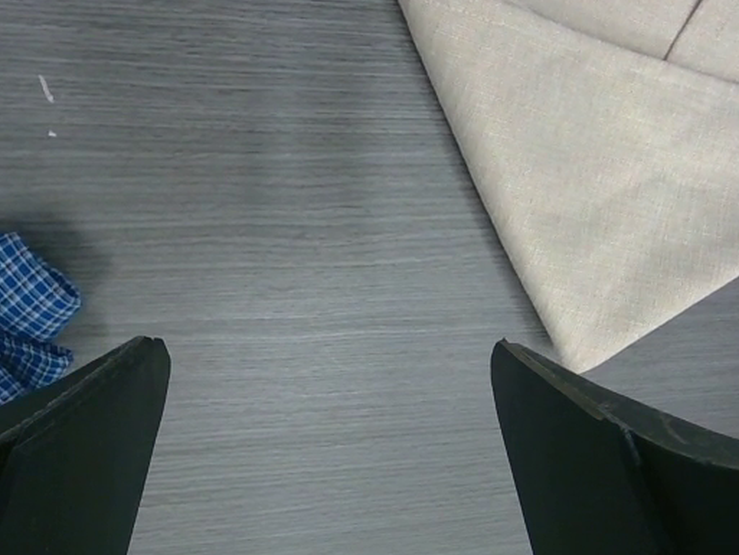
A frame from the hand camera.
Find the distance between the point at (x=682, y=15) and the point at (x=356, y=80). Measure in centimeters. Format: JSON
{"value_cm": 15.8}
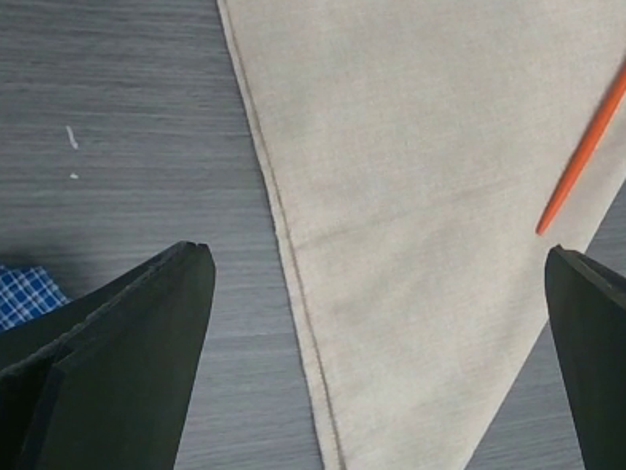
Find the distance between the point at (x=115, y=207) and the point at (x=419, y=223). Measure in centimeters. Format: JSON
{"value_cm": 15.7}
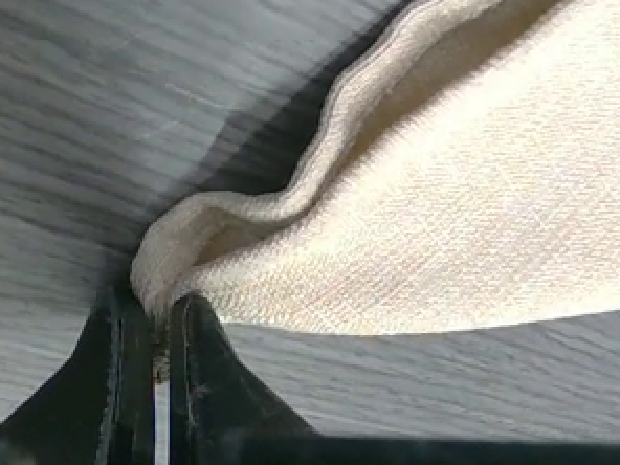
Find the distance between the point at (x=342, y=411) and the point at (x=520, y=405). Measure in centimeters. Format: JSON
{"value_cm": 5.1}
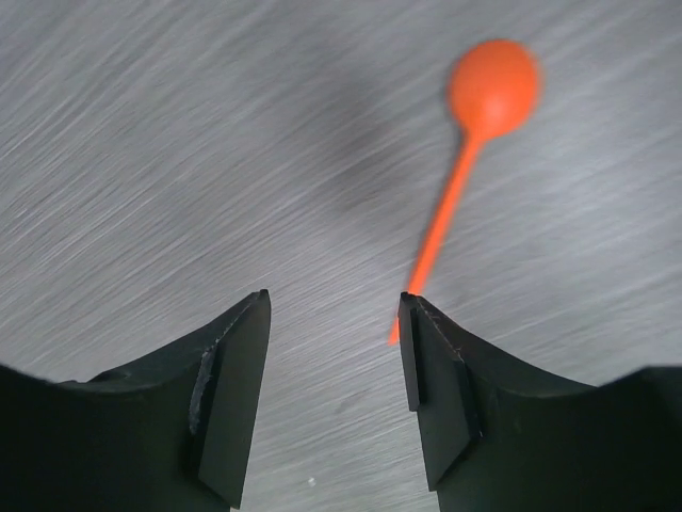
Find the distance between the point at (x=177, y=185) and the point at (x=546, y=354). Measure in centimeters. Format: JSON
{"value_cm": 24.4}
